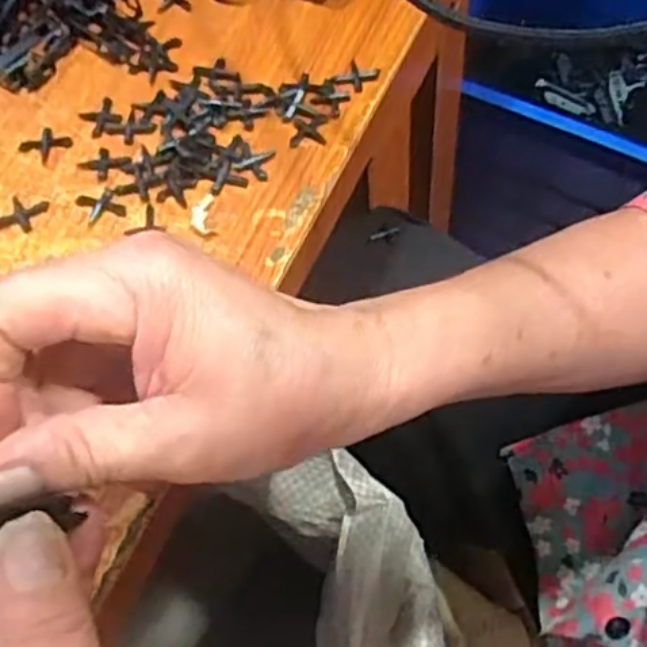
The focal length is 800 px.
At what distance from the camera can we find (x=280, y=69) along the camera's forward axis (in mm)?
414

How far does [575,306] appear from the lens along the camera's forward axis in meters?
0.293

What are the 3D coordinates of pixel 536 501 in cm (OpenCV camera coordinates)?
(13.1, 10.9, 48.3)

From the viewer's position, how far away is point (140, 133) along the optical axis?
397 mm

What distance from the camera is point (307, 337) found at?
244 millimetres

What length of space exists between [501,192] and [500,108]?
0.127m

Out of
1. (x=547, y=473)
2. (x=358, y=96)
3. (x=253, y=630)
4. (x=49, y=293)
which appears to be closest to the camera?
(x=49, y=293)

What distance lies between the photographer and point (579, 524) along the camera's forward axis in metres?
0.467

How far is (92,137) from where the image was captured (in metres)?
0.400

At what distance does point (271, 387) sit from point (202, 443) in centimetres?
2.4

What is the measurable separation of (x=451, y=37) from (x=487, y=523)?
46.7cm

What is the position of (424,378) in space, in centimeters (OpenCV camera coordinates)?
(3.4, 1.8, 26.2)

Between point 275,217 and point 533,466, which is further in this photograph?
point 533,466

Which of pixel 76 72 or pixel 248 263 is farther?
pixel 76 72

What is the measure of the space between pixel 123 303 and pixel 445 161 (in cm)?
70.5

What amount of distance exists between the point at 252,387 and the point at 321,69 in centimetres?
23.7

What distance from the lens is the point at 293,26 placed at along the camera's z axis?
1.411 ft

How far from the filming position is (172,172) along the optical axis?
383mm

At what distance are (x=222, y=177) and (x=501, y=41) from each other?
807 millimetres

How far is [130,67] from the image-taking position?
1.387ft

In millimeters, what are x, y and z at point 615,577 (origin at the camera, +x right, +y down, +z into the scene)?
(148, 129, 394)

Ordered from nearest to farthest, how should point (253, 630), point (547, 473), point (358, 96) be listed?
point (358, 96)
point (547, 473)
point (253, 630)

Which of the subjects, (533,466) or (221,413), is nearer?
(221,413)
